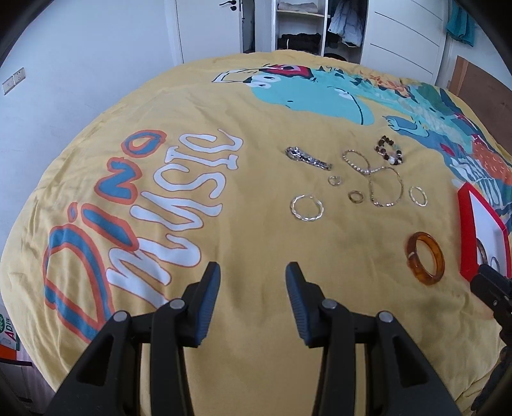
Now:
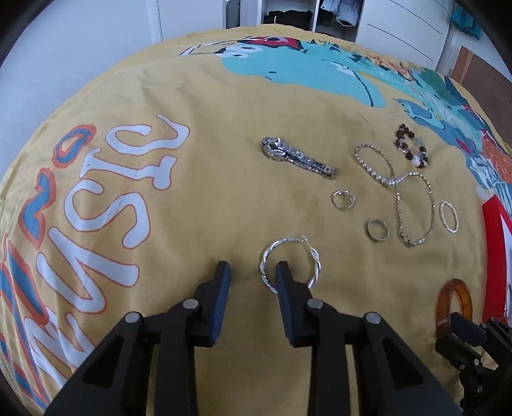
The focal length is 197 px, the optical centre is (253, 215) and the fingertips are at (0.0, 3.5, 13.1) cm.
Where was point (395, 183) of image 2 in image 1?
[369, 172]
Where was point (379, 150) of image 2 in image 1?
[360, 153]
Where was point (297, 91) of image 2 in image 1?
[308, 116]
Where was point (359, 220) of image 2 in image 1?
[344, 191]
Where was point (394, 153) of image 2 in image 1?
[373, 155]
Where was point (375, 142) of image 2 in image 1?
[358, 149]
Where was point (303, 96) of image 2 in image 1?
[312, 120]
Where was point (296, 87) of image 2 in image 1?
[307, 113]
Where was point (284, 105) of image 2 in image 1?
[299, 127]
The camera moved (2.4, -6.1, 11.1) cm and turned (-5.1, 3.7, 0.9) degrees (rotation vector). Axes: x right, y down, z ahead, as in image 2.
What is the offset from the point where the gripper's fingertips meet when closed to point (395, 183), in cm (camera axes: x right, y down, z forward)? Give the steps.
Match in image 1: (369, 172)
Lens distortion: large, but it has little effect on this depth
With the camera's turn undone = (369, 172) rotated by (5.1, -3.7, -0.9) degrees = (354, 153)
Shift in x = 354 − 395 = -41 px
Pixels from centre = 354 − 253 = 101 px
Depth = (focal length × move right − pixels from centre × move ahead) / shift = (197 × 2.4 − 101 × 11.1) / (-41) = (472.8 − 1121.1) / (-41) = -648.3 / (-41) = 15.8 cm
Right of the camera ≈ 14.2 cm
Down from the camera ≈ -3.3 cm
Offset = (right, down, depth) − fingertips = (14.2, -3.3, 15.8) − (0.0, 3.5, 13.1) = (14.2, -6.8, 2.7) cm
Is that point where the fingertips would close? no
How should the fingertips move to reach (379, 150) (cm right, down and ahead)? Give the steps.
Match in image 1: (360, 153)
Lens distortion: large, but it has little effect on this depth
With the camera's turn undone = (360, 153) rotated by (5.1, -3.7, -0.9) degrees = (346, 134)
Shift in x = 346 − 379 = -33 px
Pixels from centre = 346 − 253 = 93 px
Depth = (focal length × move right − pixels from centre × move ahead) / shift = (197 × 2.4 − 93 × 11.1) / (-33) = (472.8 − 1032.3) / (-33) = -559.5 / (-33) = 17.0 cm
Right of the camera ≈ 13.5 cm
Down from the camera ≈ -6.9 cm
Offset = (right, down, depth) − fingertips = (13.5, -6.9, 17.0) − (0.0, 3.5, 13.1) = (13.5, -10.4, 3.9) cm
Is that point where the fingertips would close? no
